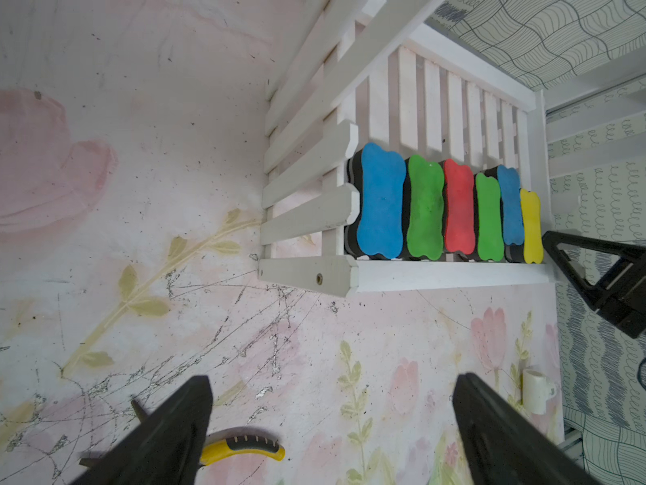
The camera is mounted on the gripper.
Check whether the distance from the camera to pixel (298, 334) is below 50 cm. Yes.
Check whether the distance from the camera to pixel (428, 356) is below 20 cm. No.
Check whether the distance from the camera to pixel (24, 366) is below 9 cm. No.
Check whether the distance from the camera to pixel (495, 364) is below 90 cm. Yes.
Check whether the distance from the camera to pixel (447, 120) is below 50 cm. Yes.
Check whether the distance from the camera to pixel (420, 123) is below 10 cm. No.
